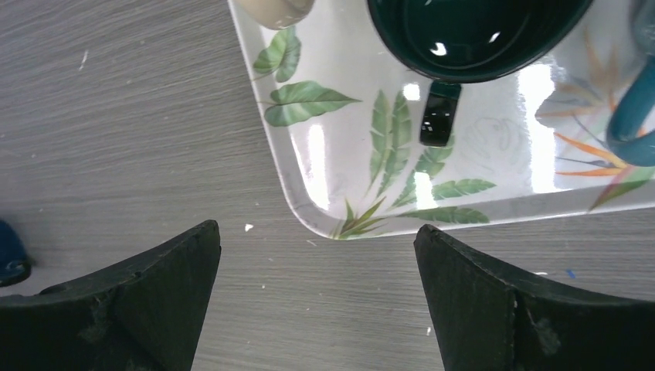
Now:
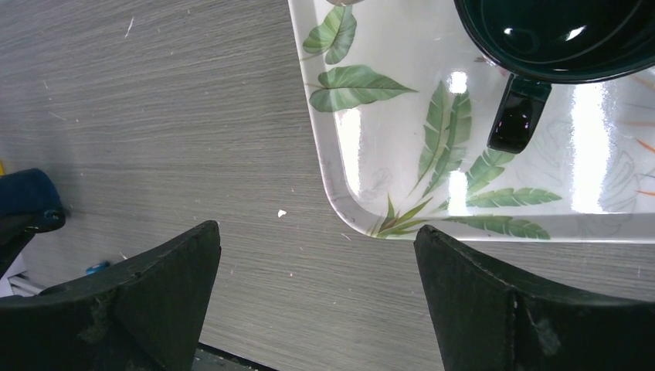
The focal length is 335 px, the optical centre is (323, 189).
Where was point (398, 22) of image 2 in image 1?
[337, 40]
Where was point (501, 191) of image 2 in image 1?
[444, 184]
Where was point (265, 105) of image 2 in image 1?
[223, 125]
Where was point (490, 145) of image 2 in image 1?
[423, 142]
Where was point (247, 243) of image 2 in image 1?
hidden
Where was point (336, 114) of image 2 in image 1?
[290, 127]
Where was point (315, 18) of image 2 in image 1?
[263, 41]
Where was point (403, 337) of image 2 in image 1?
[375, 334]
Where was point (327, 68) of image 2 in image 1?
[278, 86]
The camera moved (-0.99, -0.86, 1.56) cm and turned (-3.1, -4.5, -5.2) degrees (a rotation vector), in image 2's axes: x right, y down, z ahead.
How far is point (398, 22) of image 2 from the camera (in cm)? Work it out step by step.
Match in image 1: (337, 40)
Lens distortion: small
Corrected for the turn = (337, 40) rotated by (3.1, 4.5, 5.2) degrees = (379, 20)
Disparity in x = 379 - 398 = -19 px
Pixels from centre = 379 - 323 = 56 px
Depth = (focal length · move right - pixels from centre · move ahead) / disparity = (335 · (-0.99) - 56 · 1.56) / (-19) = (-331.65 - 87.36) / (-19) = -419.01 / (-19) = 22.1 cm
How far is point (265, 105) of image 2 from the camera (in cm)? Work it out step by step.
Match in image 1: (223, 125)
Lens distortion: small
Corrected for the turn = (223, 125) rotated by (3.1, 4.5, 5.2) degrees = (257, 100)
Disparity in x = 257 - 265 = -8 px, too small to triangulate
Depth ≈ 28.3 cm
